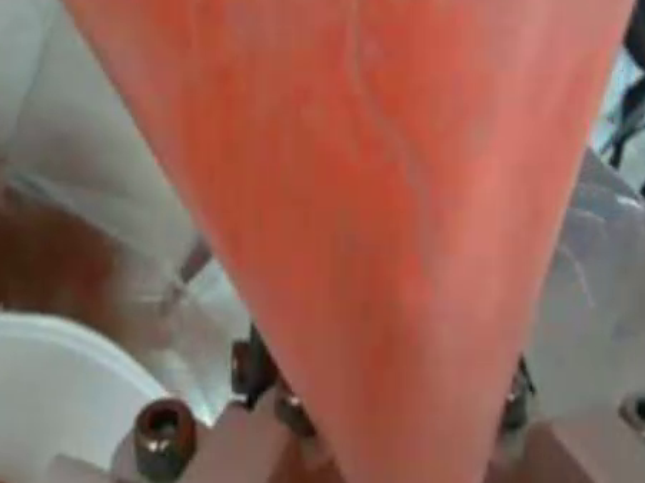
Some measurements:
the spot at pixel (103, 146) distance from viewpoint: 31.7 centimeters
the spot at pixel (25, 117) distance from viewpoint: 29.1 centimeters
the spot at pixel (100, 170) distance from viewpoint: 32.5 centimeters
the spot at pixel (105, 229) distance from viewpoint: 34.6 centimeters
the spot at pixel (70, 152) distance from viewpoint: 31.4 centimeters
